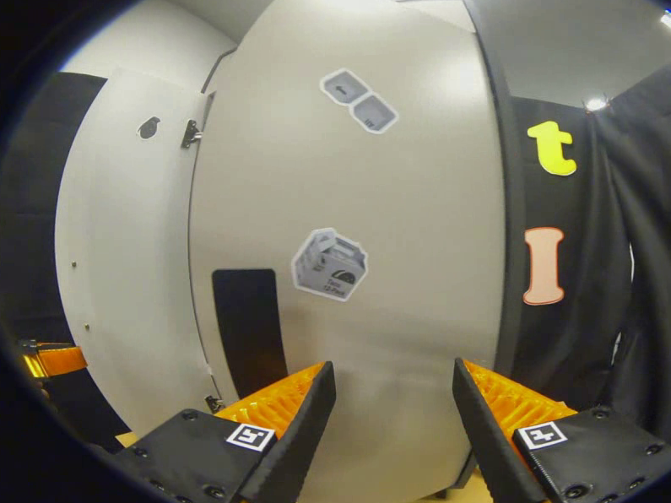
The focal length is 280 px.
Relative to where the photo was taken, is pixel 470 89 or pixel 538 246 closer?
pixel 470 89

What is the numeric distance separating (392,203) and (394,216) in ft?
0.04

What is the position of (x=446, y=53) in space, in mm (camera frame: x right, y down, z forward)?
(105, -252, 202)

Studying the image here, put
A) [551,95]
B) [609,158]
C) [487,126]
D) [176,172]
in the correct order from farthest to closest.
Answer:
[551,95] → [609,158] → [176,172] → [487,126]

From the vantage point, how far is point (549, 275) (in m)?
0.72

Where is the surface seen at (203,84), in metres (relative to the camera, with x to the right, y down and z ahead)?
(-0.290, -0.365, 0.392)

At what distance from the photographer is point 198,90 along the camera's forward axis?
387 millimetres

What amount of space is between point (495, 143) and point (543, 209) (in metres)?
0.80

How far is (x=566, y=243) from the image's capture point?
0.70 meters

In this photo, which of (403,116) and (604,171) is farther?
(604,171)

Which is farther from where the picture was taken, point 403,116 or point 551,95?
point 551,95

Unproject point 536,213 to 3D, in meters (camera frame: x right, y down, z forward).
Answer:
(0.695, -0.155, 0.742)

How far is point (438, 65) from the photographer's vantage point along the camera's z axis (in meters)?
0.21

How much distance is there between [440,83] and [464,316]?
263 millimetres

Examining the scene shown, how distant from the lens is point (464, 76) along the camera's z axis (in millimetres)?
198

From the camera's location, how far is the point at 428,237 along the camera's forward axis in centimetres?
22.0

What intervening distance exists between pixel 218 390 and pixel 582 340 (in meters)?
1.17

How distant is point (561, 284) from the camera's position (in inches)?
27.75

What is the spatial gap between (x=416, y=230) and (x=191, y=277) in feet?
1.37

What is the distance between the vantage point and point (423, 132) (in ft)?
0.71

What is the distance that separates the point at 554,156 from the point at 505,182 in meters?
0.91

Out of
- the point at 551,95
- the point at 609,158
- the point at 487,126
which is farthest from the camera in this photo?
the point at 551,95

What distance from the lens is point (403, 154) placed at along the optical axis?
0.732 ft
